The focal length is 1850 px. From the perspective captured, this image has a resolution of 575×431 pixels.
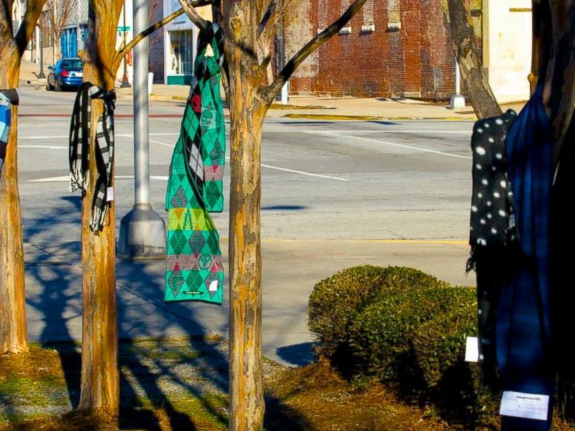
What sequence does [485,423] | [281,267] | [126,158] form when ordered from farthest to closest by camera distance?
1. [126,158]
2. [281,267]
3. [485,423]

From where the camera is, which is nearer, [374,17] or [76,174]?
[76,174]

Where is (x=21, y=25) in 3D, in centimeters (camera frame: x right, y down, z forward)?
(-176, -126, 1228)

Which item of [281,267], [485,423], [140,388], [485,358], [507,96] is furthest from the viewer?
[507,96]

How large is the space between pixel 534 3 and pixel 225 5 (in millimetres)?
3065

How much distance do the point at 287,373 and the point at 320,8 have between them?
65368 millimetres

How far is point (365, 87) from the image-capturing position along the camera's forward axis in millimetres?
74566

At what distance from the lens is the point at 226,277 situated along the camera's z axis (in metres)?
18.2

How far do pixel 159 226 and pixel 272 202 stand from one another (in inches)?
302

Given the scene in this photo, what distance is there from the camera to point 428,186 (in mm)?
30115

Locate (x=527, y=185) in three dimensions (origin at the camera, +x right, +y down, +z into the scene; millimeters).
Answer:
(762, -95, 5883)

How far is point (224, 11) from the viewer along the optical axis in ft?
27.4

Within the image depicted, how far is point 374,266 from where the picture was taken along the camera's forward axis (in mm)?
12808

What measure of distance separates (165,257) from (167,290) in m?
11.1

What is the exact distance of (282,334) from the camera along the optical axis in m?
14.3

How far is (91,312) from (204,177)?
6.73ft

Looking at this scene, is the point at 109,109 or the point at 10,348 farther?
the point at 10,348

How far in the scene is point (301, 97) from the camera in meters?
78.6

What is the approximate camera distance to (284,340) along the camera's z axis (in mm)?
14008

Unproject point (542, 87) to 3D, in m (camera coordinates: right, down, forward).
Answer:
(0.83, -0.42, 6.02)

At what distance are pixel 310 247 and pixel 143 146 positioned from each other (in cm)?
257

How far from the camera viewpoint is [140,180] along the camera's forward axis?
65.2ft

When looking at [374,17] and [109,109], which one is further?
[374,17]
